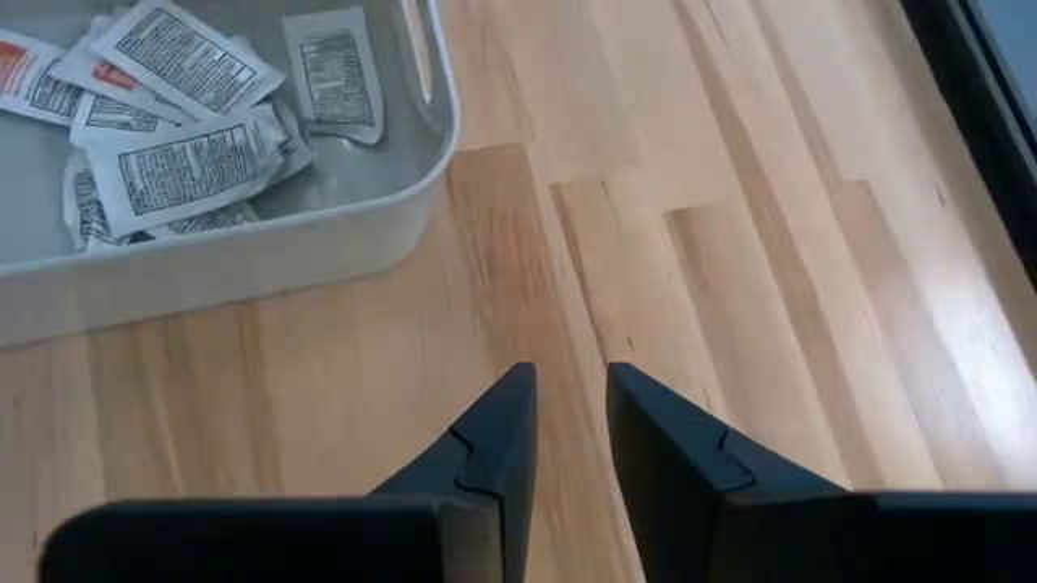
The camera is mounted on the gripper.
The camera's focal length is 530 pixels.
From the image, estimate how long the plain white oblong wrapper at (138, 170) really is.
A) 0.035 metres
B) 0.061 metres
C) 0.020 metres
B
At what distance from the camera does the plain white oblong wrapper at (138, 170) appear?
A) 0.268 metres
B) 0.402 metres
C) 0.179 metres
D) 0.602 metres
C
